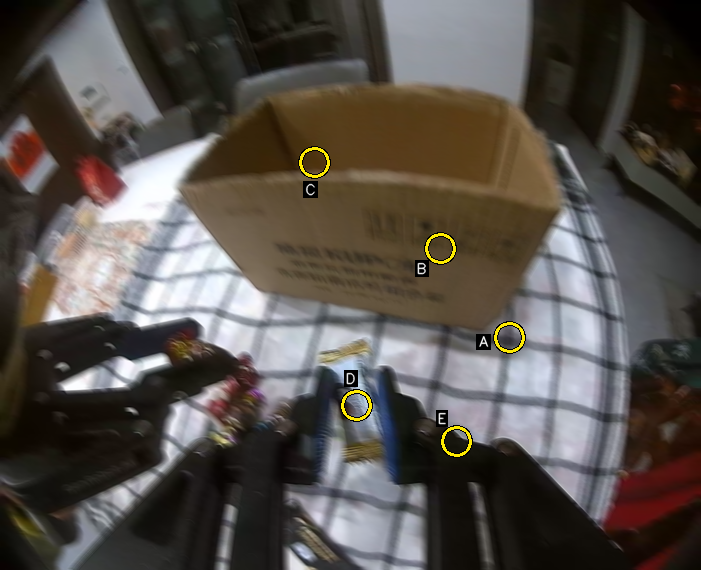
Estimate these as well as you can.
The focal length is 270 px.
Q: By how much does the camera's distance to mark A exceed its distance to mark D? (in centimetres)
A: 9.8 centimeters.
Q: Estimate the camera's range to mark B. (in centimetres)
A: 13.6 centimeters.
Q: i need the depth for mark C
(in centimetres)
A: 27.2 centimeters.
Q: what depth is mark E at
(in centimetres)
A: 7.0 centimeters.
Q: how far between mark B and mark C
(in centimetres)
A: 20.8 centimeters.
